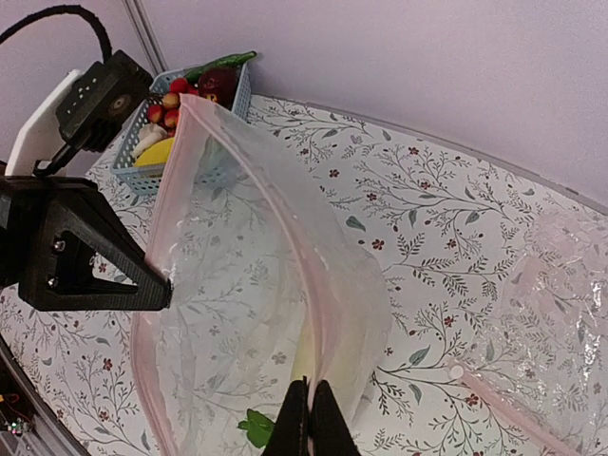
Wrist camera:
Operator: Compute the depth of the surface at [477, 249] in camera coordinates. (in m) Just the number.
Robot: 0.418
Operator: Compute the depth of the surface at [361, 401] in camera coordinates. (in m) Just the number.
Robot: 0.335
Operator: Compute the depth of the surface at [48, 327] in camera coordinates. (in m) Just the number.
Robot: 0.412
